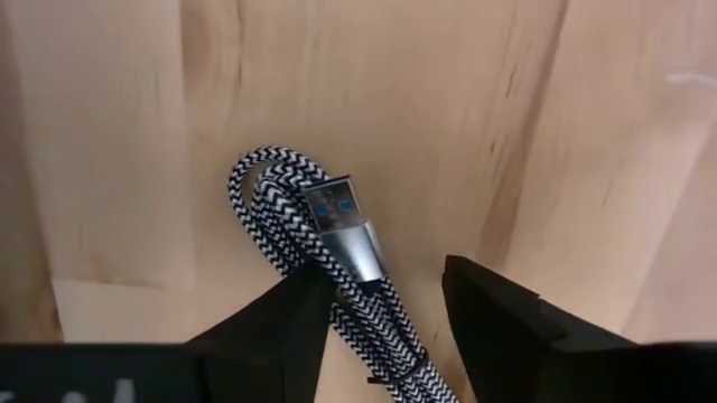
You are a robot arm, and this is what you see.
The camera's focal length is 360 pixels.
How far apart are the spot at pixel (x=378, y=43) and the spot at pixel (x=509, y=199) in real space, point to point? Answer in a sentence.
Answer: Measured point to point, the spot at pixel (x=378, y=43) and the spot at pixel (x=509, y=199) are 48 millimeters apart.
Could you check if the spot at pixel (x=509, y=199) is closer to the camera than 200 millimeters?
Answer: Yes
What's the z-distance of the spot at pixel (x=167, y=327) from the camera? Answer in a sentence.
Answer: As far as I can tell, the spot at pixel (x=167, y=327) is 99 millimeters from the camera.
